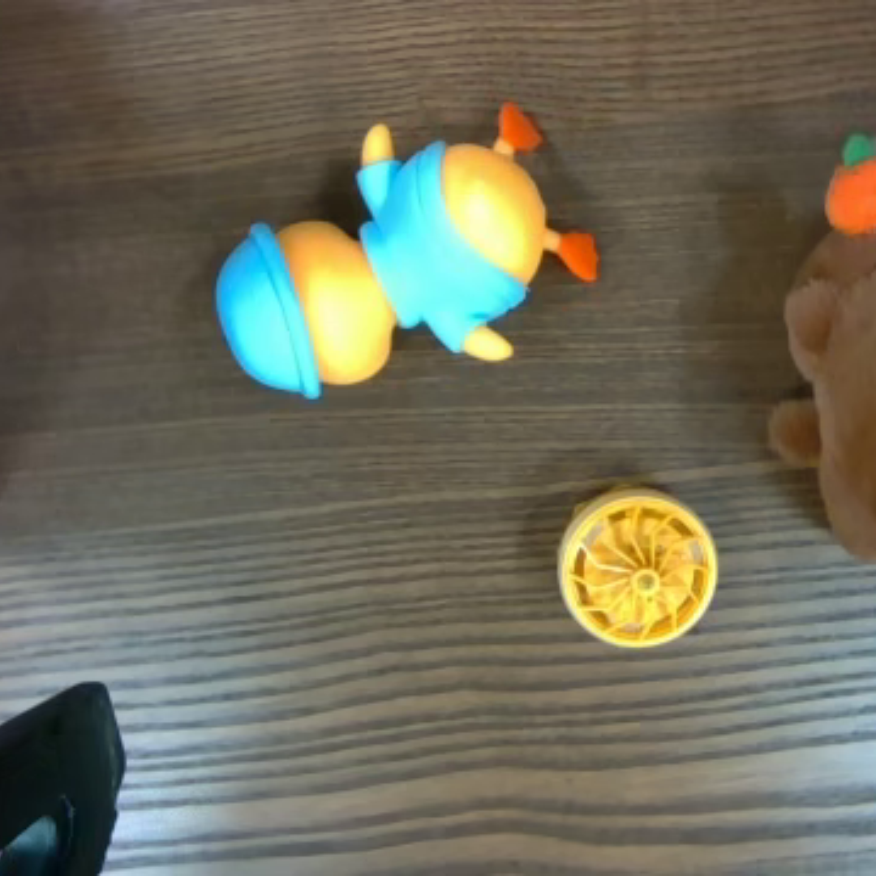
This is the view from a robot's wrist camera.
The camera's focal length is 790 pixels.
From the camera's spot, on which side of the blue-and-orange duck toy should I tell someone to look for the yellow disc, right or left?
(a) right (b) left
Answer: a
For someone behind the camera facing the same way, is the yellow disc on their left-hand side?
(a) no (b) yes
Answer: a
